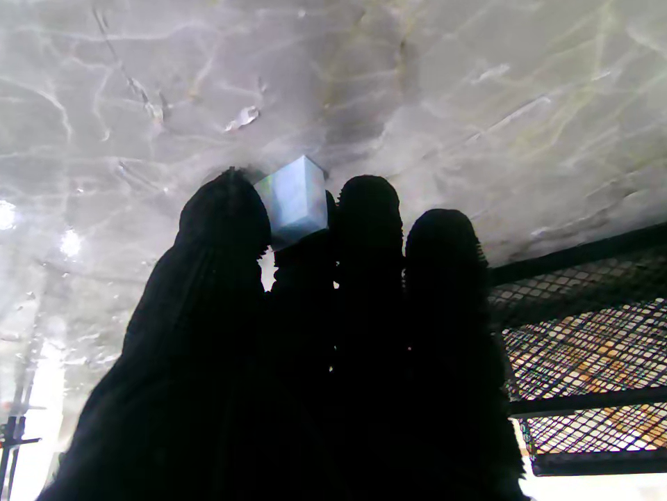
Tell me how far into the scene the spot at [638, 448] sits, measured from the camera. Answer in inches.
8 in
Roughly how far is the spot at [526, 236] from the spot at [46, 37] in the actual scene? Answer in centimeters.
18 cm
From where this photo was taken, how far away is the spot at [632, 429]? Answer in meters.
0.20 m
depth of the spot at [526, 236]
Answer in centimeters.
17 cm
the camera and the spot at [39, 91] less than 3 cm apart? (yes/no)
no
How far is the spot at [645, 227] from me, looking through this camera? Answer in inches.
7 in
